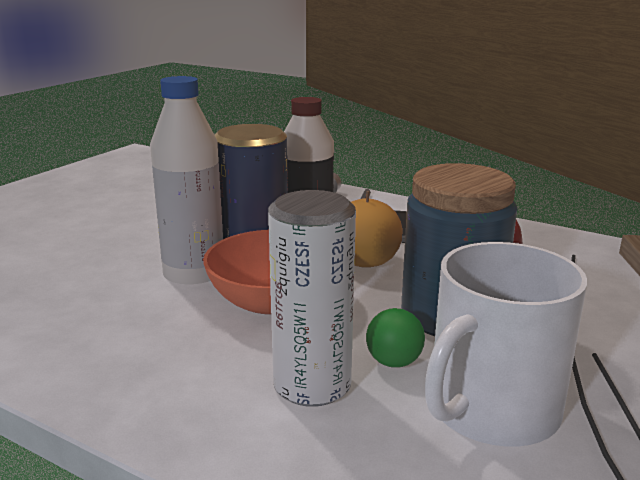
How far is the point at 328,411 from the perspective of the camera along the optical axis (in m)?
0.441

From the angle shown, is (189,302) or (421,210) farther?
(189,302)

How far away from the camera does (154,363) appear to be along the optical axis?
1.607 ft

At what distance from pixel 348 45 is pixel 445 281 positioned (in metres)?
4.712

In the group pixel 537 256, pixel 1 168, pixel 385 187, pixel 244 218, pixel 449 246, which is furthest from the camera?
pixel 1 168

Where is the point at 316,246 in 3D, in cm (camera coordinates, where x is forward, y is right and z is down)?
(39.5, -0.2, 0.4)

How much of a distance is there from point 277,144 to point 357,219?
96 mm

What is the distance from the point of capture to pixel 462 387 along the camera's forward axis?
0.409 metres

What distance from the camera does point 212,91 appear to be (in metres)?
5.306

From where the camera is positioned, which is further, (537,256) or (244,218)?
(244,218)

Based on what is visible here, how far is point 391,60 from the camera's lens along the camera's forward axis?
4480 millimetres

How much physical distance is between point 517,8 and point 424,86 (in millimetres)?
878

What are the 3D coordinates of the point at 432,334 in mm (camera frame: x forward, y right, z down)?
(522, 86, 72)

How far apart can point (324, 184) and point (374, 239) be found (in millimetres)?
110

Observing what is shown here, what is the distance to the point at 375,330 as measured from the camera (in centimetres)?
47.1

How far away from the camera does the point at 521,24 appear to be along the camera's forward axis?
346.0 cm

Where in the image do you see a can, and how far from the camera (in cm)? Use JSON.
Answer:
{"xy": [312, 295], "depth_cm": 40.7}

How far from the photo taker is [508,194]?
48.2cm
